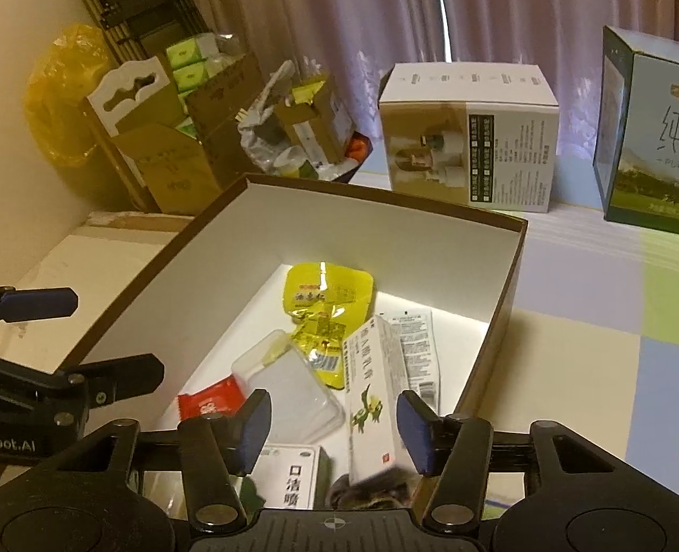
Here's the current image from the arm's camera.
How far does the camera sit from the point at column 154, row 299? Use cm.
29.6 centimeters

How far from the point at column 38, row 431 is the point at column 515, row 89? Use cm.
44.7 centimeters

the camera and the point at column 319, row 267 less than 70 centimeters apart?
yes

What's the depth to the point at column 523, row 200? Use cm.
40.6 centimeters

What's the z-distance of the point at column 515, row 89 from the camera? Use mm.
352 millimeters

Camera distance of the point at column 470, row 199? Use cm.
42.8 centimeters

